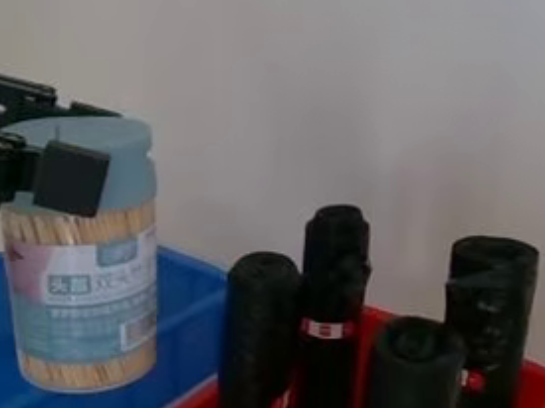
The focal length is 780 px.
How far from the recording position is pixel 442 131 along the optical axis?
0.59m

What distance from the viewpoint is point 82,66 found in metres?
0.79

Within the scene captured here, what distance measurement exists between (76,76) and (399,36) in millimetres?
364

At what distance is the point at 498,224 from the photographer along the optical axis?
1.922 feet

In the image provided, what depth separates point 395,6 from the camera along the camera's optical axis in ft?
1.93

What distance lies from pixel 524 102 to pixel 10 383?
0.42 metres

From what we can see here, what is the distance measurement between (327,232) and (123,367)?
0.756ft

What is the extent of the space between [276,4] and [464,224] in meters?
0.23

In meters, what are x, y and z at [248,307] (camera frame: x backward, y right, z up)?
(-0.380, -0.012, -0.051)

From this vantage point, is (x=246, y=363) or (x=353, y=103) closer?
(x=246, y=363)

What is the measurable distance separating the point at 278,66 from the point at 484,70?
17.8 cm

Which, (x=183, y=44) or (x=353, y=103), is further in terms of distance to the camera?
(x=183, y=44)

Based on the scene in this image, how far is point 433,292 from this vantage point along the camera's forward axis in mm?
634

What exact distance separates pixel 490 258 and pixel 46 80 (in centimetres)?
56.5

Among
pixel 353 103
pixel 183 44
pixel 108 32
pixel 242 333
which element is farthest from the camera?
pixel 108 32

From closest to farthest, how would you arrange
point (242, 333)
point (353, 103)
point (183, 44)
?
point (242, 333) < point (353, 103) < point (183, 44)

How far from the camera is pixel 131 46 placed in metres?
0.75

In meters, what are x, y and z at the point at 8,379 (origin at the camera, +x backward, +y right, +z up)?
(-0.566, -0.195, -0.130)

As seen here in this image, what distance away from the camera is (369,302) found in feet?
2.21

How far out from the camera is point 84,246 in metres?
0.23

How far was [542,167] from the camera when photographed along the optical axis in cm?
55.5

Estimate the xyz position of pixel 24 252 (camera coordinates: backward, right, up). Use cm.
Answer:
(-23.5, -7.5, -1.5)
